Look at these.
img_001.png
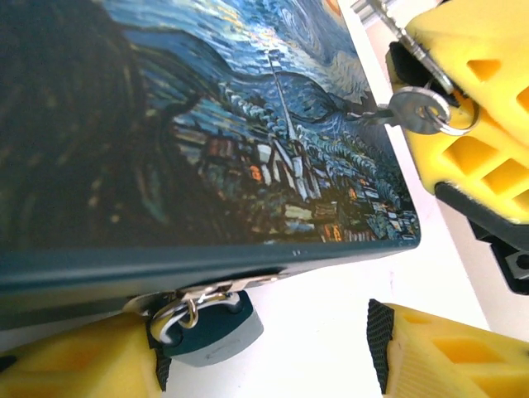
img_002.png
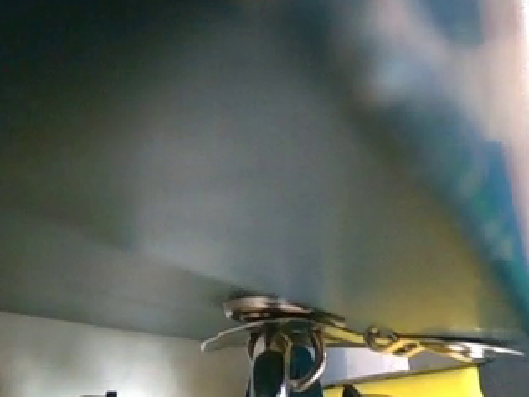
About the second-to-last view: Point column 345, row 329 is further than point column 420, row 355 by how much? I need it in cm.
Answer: 12.6 cm
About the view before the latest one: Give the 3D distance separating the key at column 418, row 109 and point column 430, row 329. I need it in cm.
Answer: 5.1 cm
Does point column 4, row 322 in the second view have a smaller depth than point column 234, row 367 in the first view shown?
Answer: yes
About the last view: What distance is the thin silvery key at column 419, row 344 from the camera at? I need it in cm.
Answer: 13.9 cm
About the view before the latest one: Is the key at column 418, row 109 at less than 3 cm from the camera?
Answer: no
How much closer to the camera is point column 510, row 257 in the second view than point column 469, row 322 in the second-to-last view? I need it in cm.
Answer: 30.5 cm
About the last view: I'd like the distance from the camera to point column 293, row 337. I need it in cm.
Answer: 11.5 cm
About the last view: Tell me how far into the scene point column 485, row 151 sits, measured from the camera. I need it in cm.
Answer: 6.6 cm
